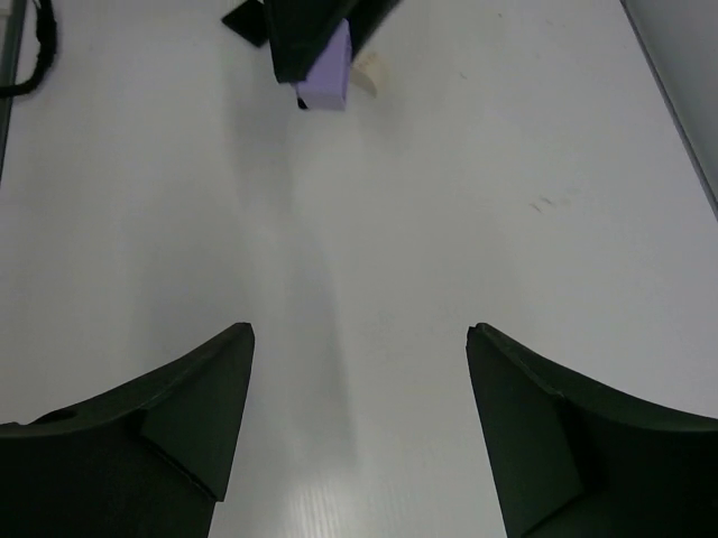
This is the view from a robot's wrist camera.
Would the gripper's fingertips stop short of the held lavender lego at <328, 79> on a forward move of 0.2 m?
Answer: no
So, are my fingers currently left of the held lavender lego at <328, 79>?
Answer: no
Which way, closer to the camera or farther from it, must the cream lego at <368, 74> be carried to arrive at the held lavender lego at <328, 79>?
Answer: closer
